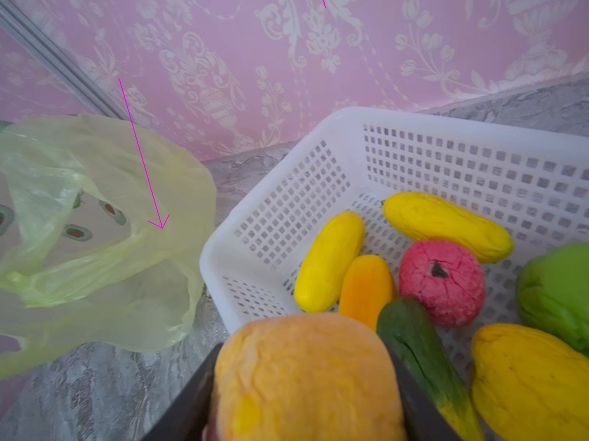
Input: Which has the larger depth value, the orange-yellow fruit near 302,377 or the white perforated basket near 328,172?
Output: the white perforated basket
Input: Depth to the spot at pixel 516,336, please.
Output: approx. 6.1 inches
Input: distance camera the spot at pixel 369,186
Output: approx. 14.2 inches
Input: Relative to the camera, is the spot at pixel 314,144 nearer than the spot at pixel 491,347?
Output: nope
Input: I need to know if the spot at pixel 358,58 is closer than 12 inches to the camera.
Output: nope
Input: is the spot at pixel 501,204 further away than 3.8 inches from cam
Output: yep
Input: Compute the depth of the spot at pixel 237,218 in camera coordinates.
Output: approx. 12.2 inches
